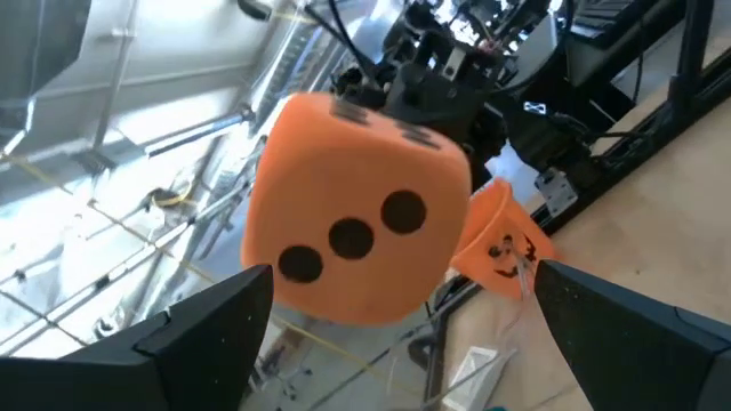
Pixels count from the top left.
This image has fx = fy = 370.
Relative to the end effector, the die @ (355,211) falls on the left.
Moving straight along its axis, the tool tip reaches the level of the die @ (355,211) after 3 centimetres.
